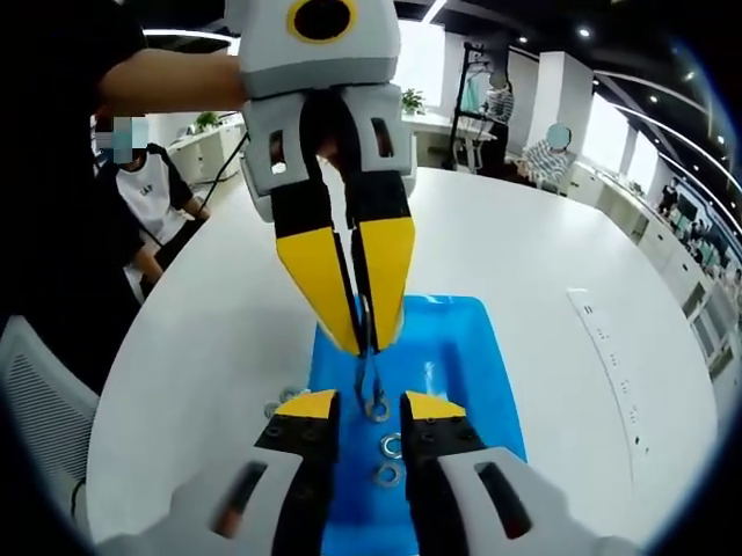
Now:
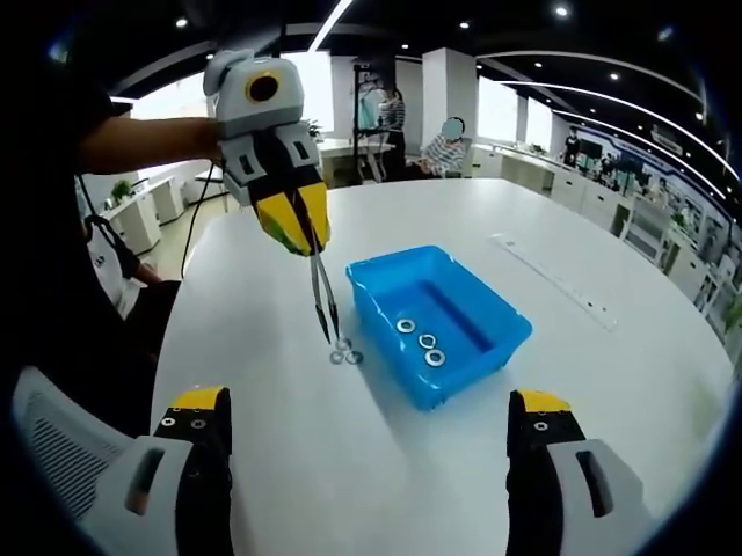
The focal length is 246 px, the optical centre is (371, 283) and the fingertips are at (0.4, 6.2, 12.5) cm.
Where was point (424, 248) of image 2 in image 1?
[467, 299]
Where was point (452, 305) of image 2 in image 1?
[460, 386]
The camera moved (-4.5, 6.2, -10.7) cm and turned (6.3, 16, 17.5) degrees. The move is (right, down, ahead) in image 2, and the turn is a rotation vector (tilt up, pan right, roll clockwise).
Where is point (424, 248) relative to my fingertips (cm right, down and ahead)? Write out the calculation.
In image 1: (467, 299)
Lens distortion: small
Corrected for the turn = (467, 299) rotated by (-6.3, -16, -17.5) degrees = (400, 306)
Disparity in y = 306 - 248 = 58 px
Pixels from centre = 306 - 283 = 23 px
Depth = (focal length * move down - pixels from centre * move ahead) / disparity = (246 * 6.2 - 23 * (-10.7)) / 58 = (1525.2 - (-246.1)) / 58 = 1771.3 / 58 = 30.5 cm
Right of the camera ≈ 6.8 cm
Down from the camera ≈ -4.5 cm
Offset = (right, down, depth) - fingertips = (6.8, -4.5, 30.5) - (0.4, 6.2, 12.5) = (6.4, -10.7, 18.0) cm
Between the fingers? no
